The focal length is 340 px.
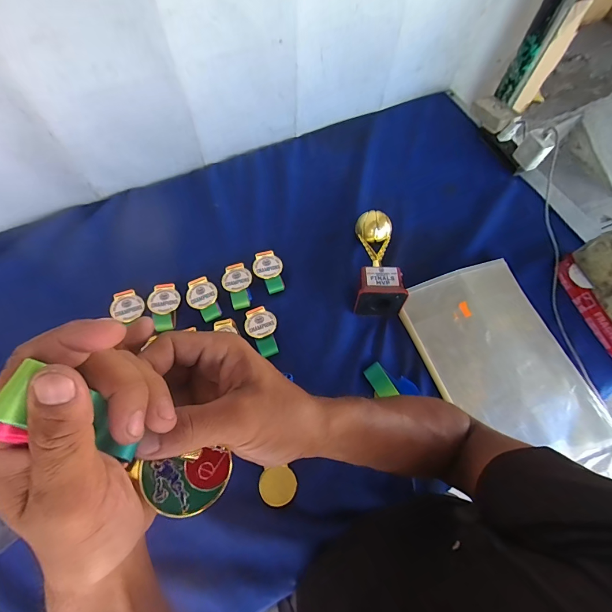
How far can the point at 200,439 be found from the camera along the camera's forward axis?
7.33 inches

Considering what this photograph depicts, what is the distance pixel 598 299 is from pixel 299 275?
456mm

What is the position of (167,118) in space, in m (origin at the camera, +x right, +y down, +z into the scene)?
(-0.232, -0.314, 0.574)

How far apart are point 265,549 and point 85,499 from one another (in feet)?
1.160

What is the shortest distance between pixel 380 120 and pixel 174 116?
1.393 feet

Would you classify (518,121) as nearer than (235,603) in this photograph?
No

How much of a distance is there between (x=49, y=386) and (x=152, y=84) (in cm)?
54.8

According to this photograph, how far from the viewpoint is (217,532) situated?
16.60 inches

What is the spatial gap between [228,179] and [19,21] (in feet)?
1.108

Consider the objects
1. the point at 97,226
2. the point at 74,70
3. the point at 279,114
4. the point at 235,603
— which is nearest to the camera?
the point at 235,603

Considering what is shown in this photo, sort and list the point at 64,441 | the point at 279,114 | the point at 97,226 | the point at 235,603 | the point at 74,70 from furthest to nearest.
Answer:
the point at 279,114, the point at 97,226, the point at 74,70, the point at 235,603, the point at 64,441

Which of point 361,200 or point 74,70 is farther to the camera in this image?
point 361,200

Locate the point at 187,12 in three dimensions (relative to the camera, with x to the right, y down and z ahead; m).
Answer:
(-0.163, -0.402, 0.471)

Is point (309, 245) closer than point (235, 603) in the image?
No

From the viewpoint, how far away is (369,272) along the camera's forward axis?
1.697ft

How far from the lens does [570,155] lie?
1.494 metres

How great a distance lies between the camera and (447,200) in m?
0.631

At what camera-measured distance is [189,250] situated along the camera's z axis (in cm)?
58.8

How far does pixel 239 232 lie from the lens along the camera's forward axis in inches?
24.25

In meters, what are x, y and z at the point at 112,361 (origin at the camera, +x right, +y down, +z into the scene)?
(-0.095, 0.028, 0.170)

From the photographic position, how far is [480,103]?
683 millimetres

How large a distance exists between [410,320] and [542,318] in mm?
205

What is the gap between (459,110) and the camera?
74.5 cm
